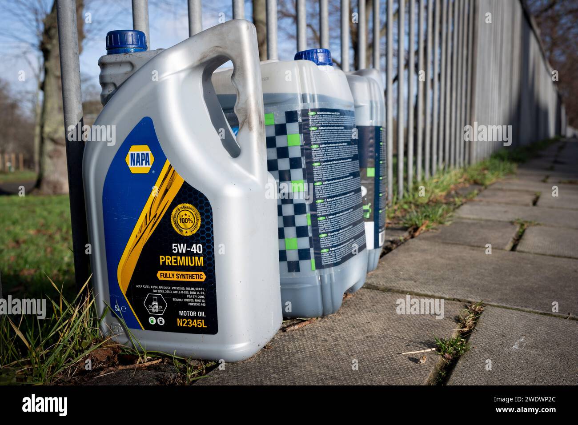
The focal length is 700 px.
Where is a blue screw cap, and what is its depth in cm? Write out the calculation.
Position in the image: (125, 41)
Endpoints: (106, 42), (146, 40)
Size in the image = sqrt((146 - 106)**2 + (42 - 40)**2) = 40 px
True size ~ 4.0 cm
Depth = focal length * true size / size in the image = 700 * 4.0 / 40 = 70.0 cm
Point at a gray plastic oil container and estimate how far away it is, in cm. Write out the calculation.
Position in the image: (186, 205)
Endpoints: (184, 40), (186, 355)
Size in the image = sqrt((186 - 184)**2 + (355 - 40)**2) = 315 px
True size ~ 30.9 cm
Depth = focal length * true size / size in the image = 700 * 30.9 / 315 = 68.7 cm
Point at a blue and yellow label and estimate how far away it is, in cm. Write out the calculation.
Position in the image: (158, 240)
Endpoints: (135, 126), (177, 330)
Size in the image = sqrt((177 - 135)**2 + (330 - 126)**2) = 208 px
True size ~ 20.7 cm
Depth = focal length * true size / size in the image = 700 * 20.7 / 208 = 69.7 cm
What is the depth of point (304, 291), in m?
0.786
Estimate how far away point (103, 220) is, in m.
0.705
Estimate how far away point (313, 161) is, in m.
0.759
